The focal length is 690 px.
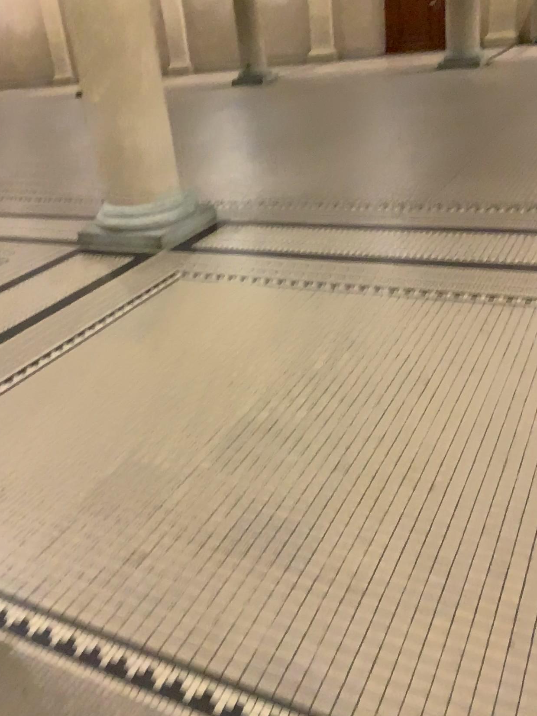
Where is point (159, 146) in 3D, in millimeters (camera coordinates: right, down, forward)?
(-748, -1450, 4693)

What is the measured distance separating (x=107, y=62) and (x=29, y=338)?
1858 millimetres

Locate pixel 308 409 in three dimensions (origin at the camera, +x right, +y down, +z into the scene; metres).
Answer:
(0.15, 0.19, 2.61)

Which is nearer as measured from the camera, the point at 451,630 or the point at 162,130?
the point at 451,630

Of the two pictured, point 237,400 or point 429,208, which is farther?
point 429,208

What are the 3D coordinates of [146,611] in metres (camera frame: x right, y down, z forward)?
(-0.31, 0.65, 1.80)

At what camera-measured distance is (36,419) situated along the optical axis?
2.77 m

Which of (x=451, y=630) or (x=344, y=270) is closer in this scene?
(x=451, y=630)

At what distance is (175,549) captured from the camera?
2001 mm

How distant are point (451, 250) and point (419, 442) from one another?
1.86 m

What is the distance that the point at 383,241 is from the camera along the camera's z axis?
425cm

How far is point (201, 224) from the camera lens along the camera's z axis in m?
4.70

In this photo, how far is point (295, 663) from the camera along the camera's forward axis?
162cm

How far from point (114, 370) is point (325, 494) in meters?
1.32

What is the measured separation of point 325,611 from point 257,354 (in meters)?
1.46

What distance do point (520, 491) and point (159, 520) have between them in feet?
3.52

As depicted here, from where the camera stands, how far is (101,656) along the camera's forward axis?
1.66 metres

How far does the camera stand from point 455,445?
2.32 m

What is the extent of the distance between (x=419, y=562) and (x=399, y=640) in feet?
0.87

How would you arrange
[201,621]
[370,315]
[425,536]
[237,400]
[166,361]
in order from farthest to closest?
[370,315] → [166,361] → [237,400] → [425,536] → [201,621]

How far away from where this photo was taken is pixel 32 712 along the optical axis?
161 centimetres

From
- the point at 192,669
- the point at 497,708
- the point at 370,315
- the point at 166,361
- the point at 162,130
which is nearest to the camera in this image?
the point at 497,708

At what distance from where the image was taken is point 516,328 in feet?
9.75
